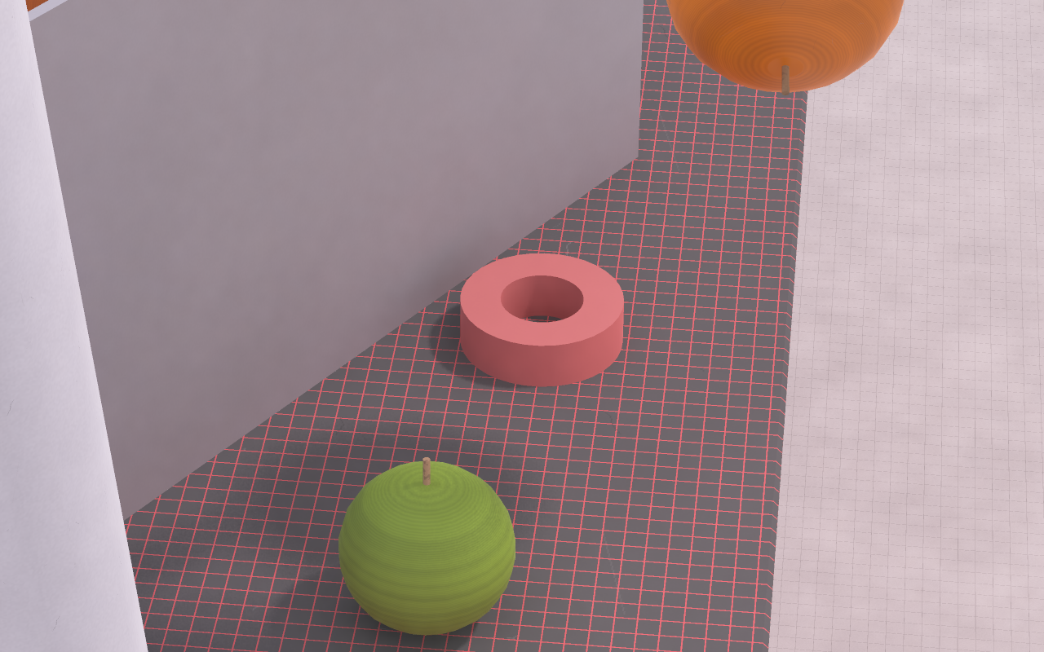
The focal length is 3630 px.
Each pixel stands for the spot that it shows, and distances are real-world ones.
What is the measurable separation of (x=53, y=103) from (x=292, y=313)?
186 millimetres

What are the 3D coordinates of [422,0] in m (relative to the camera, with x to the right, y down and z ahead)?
(-0.037, -0.121, 1.343)

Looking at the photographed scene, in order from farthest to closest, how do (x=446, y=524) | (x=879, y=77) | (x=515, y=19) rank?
(x=879, y=77) > (x=515, y=19) > (x=446, y=524)

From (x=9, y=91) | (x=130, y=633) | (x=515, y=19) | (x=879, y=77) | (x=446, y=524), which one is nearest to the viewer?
(x=9, y=91)

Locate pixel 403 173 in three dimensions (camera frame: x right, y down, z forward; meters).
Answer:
(-0.045, -0.058, 1.375)

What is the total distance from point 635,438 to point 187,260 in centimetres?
18.7

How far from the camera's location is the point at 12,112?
629mm

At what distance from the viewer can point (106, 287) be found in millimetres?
1250

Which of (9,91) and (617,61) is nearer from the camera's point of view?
(9,91)

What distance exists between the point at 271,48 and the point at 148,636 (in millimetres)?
210

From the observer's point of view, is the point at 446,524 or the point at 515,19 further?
the point at 515,19

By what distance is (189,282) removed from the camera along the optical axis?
4.228 feet

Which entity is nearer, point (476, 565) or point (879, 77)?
point (476, 565)

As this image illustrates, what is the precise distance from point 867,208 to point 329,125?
1.422 meters

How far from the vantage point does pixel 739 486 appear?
133.0 centimetres

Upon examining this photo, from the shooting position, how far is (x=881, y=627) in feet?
7.562

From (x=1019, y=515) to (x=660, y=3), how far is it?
86.9 cm

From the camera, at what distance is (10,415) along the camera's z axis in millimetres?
665

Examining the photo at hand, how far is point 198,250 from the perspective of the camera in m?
1.286

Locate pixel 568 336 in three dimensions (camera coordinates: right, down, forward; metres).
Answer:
(0.018, 0.004, 1.374)

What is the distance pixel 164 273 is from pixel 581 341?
0.179m

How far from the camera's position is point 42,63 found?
1.178m

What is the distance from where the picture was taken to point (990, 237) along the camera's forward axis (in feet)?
8.780
